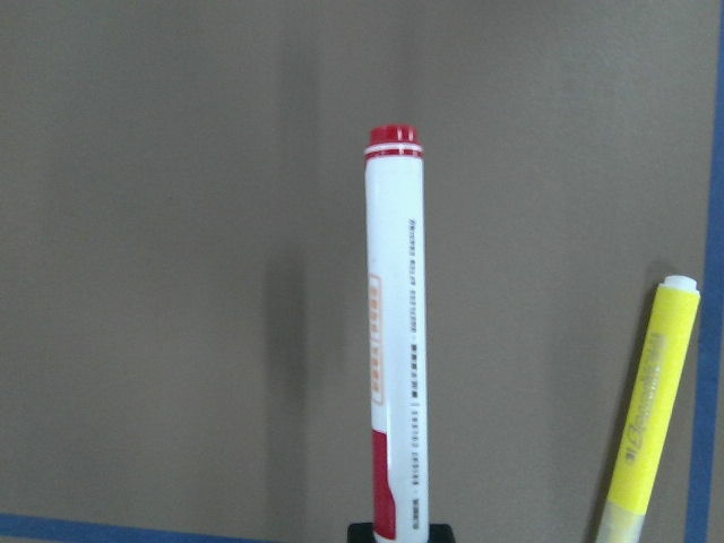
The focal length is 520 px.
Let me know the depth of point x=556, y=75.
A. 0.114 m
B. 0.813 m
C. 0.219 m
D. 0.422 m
C

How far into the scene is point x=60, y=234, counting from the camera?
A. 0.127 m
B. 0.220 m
B

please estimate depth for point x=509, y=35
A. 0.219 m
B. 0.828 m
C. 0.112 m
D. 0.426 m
A

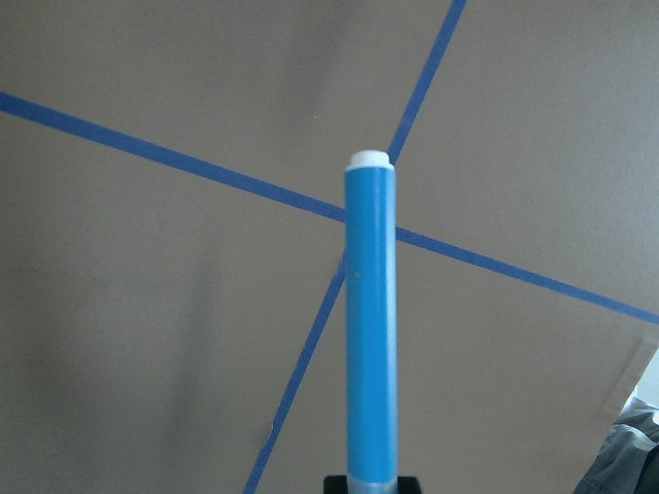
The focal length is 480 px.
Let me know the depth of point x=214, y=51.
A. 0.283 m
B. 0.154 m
A

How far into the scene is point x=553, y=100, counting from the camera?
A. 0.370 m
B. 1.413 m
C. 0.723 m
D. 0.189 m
A

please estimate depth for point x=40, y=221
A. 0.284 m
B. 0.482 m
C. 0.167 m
A

